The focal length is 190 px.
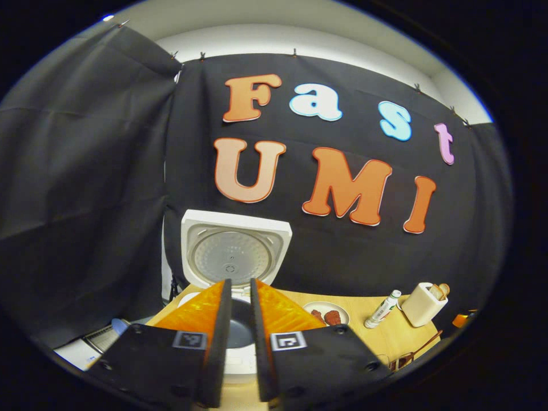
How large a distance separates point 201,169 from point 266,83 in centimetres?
60.3

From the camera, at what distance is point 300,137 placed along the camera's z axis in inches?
28.16

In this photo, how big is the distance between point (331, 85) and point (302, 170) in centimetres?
51.6

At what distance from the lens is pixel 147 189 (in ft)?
2.315

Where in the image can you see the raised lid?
(234,251)

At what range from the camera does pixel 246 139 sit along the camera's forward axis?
762 millimetres

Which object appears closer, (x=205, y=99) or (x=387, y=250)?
(x=387, y=250)

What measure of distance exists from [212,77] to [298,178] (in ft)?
2.581

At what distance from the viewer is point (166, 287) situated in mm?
975

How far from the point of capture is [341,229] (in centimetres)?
72.3

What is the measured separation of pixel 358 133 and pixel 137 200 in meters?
1.025

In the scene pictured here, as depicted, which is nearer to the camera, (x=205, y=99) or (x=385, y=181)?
(x=385, y=181)

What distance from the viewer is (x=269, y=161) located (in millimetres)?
748

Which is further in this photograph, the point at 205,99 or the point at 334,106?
the point at 205,99

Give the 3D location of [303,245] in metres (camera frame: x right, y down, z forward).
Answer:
(0.133, 0.193, 0.760)

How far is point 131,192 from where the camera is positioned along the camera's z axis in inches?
23.62

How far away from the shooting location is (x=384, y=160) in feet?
2.174

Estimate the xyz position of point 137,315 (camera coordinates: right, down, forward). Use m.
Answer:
(-0.784, 0.784, 0.678)
